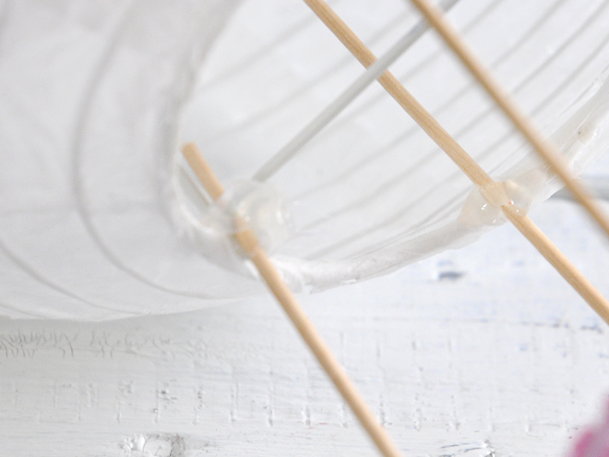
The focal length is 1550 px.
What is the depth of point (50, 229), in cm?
24.2
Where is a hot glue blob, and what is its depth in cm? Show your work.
Position in the image: (243, 216)
Endpoints: (203, 249), (283, 196)
Apparent span = √((283 - 203)² + (249 - 196)²) = 96 px
Real span ≈ 1.6 cm
Distance from the camera = focal length · real span / apparent span = 1550 · 1.6 / 96 = 25.8 cm
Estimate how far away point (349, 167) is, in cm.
34.1
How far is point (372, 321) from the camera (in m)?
0.34
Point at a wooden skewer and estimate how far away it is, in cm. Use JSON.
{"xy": [509, 104], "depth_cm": 23.5}
